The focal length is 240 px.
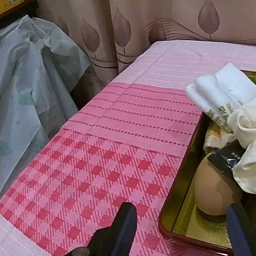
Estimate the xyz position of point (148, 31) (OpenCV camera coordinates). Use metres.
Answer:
(0.045, -0.250, 0.573)

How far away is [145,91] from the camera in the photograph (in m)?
0.383

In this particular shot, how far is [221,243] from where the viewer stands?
0.166 meters

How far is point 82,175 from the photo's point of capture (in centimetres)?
27.5

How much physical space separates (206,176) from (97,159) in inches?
6.05

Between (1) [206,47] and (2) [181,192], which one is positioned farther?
(1) [206,47]

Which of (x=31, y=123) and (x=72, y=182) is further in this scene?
(x=31, y=123)

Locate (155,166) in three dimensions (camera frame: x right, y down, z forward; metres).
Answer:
(0.030, 0.042, 0.256)

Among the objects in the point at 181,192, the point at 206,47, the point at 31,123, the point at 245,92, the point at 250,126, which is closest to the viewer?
the point at 250,126

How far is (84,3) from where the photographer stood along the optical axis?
49.8 centimetres

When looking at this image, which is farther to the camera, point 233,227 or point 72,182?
point 72,182

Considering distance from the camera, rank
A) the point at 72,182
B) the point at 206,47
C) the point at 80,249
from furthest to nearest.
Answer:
1. the point at 206,47
2. the point at 72,182
3. the point at 80,249

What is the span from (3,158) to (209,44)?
65.6cm

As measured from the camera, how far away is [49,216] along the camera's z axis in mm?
240

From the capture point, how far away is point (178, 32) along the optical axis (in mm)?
527

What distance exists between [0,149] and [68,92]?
0.326m

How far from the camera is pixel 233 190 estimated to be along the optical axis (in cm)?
15.9

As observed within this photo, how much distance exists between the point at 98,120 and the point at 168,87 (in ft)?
0.405

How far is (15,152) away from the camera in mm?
670

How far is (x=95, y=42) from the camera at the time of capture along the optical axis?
565 millimetres

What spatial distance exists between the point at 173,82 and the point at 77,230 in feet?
0.905

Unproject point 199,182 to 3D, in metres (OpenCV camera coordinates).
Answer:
(0.056, 0.043, 0.176)

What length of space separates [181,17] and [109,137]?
1.152 feet
